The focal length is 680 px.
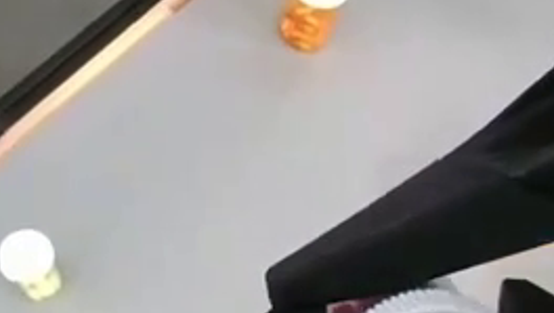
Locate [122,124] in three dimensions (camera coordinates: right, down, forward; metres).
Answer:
(-0.104, -0.021, 0.492)

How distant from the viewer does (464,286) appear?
47.0 cm

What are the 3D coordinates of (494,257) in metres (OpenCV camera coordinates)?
(0.030, 0.014, 0.091)

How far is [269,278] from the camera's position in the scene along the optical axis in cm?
10.0

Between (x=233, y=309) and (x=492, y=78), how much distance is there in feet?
0.949

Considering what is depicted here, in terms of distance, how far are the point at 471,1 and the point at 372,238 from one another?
1.792 feet

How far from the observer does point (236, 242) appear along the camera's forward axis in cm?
46.4

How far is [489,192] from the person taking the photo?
90 millimetres

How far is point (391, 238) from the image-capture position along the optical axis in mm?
92

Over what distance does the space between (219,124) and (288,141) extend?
51 mm

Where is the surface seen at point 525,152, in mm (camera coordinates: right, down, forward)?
(36, -1, 95)

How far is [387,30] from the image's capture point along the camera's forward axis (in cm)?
56.6

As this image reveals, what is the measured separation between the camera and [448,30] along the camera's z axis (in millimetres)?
577

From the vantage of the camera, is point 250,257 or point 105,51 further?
point 105,51

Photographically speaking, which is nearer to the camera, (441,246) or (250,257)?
(441,246)

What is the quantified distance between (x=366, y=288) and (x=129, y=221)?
38.2cm

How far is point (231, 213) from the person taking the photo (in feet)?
1.554

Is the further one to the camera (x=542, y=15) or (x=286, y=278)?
(x=542, y=15)

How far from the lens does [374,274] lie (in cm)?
9.3

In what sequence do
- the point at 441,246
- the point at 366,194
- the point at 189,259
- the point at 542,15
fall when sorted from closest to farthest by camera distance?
1. the point at 441,246
2. the point at 189,259
3. the point at 366,194
4. the point at 542,15

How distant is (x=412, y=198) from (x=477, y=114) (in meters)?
0.468

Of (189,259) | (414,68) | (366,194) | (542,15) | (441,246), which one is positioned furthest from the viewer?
(542,15)
